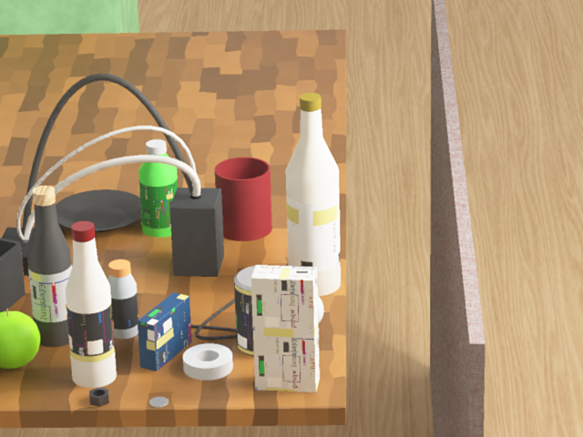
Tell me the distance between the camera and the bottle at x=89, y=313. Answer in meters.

2.82 m

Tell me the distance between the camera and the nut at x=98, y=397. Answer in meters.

2.82 m

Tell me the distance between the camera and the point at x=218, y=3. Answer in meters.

6.44 m

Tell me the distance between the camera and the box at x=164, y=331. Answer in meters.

2.90 m

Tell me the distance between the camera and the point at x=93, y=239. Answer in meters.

2.80 m

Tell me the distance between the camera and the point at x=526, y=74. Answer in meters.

5.87 m

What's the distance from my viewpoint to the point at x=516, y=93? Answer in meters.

5.75 m

